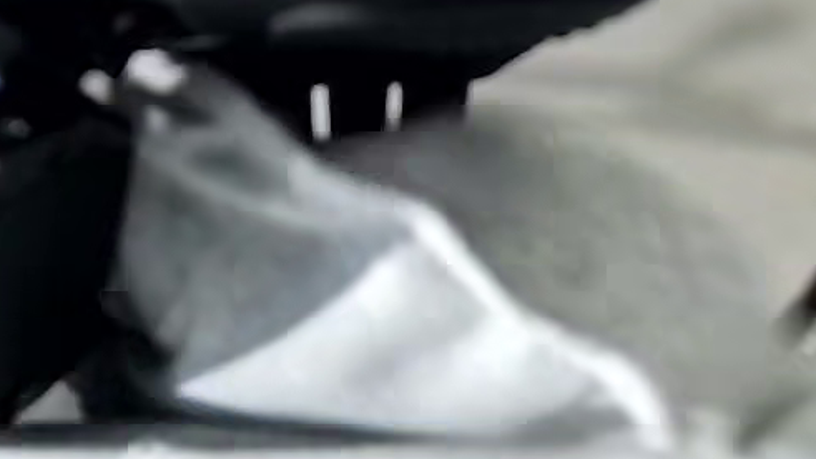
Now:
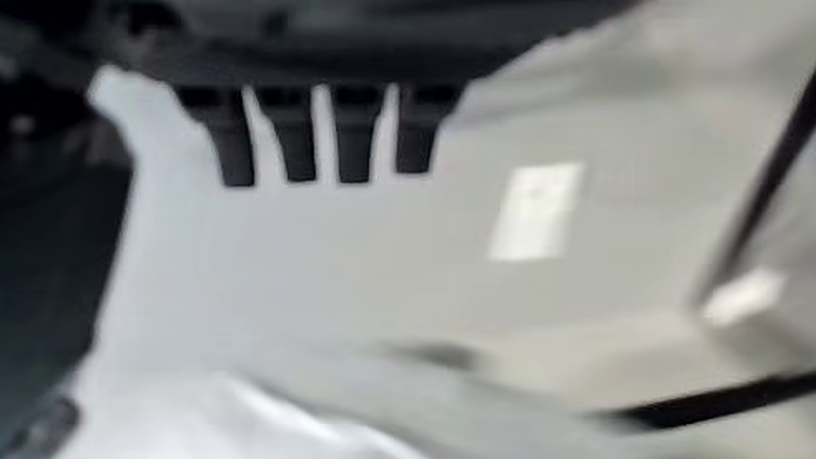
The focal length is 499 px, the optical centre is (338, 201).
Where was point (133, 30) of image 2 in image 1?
on the gripper
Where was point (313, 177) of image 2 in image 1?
moved
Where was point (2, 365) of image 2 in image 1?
on the gripper
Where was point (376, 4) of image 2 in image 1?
on the gripper
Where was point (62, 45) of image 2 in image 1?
on the gripper
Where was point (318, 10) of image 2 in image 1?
on the gripper
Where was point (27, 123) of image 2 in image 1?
on the gripper
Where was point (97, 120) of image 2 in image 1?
on the gripper
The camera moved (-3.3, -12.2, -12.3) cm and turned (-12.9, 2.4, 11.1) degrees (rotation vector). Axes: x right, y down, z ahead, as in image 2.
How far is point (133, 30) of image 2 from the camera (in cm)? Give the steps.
In image 1: it moves with the camera, so can't triangulate
Depth ≈ 6.4 cm
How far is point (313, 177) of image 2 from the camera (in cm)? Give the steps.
In image 1: it moved, so can't triangulate
Depth ≈ 14.2 cm
